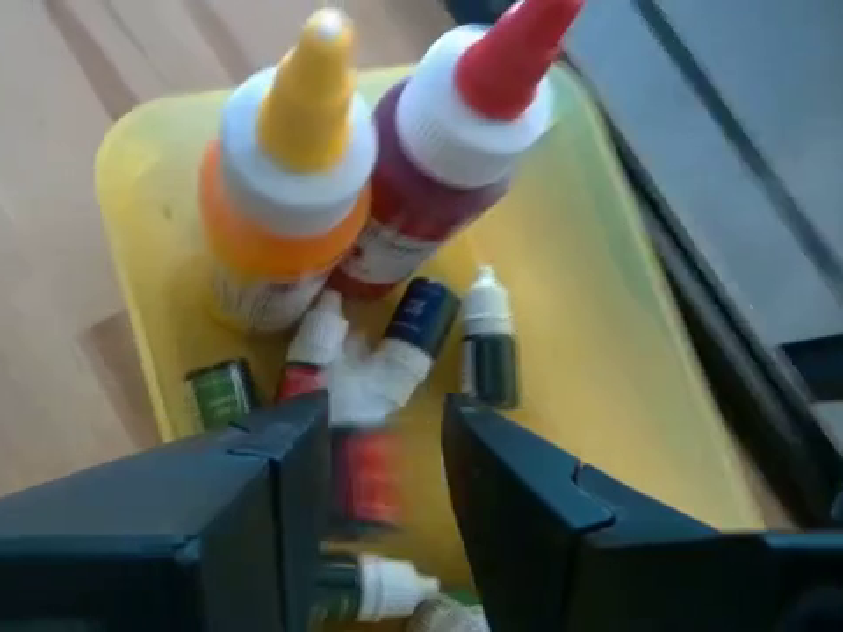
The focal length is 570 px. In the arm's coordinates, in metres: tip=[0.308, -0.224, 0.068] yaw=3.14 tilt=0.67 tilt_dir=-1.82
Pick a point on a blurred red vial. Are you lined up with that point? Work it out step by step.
Blurred red vial: pixel (367, 478)
Going straight down, the gripper lands at: (339, 436)
Offset right in the image ≈ 0.008 m
Offset up in the image ≈ -0.012 m
Image right, in the arm's axes = (cos(yaw), sin(yaw)) = (cos(3.14), sin(3.14)) = (-1.000, 0.002)
Image up, in the arm's axes = (-sin(yaw), cos(yaw)) = (-0.002, -1.000)
Move = offset right · image right + offset up · image up = 0.008 · (-1.000, 0.002) + (-0.012) · (-0.002, -1.000) = (-0.008, 0.012) m
New position = tip + move = (0.308, -0.224) + (-0.008, 0.012) = (0.300, -0.212) m
Distance to move = √((-0.008)² + 0.012²) = 0.014 m
Lined up (within 0.02 m)? 0.014 < 0.02, so yes
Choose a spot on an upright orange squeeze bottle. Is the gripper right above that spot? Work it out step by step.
Upright orange squeeze bottle: pixel (285, 176)
Going straight down, the gripper lands at: (339, 436)
Offset right in the image ≈ -0.025 m
Offset up in the image ≈ 0.036 m
Image right, in the arm's axes = (cos(yaw), sin(yaw)) = (cos(3.14), sin(3.14)) = (-1.000, 0.002)
Image up, in the arm's axes = (-sin(yaw), cos(yaw)) = (-0.002, -1.000)
Move = offset right · image right + offset up · image up = -0.025 · (-1.000, 0.002) + 0.036 · (-0.002, -1.000) = (0.025, -0.036) m
New position = tip + move = (0.308, -0.224) + (0.025, -0.036) = (0.333, -0.260) m
Distance to move = √(0.025² + (-0.036)²) = 0.044 m
Lined up (within 0.02 m)? 0.044 ≥ 0.02, so no
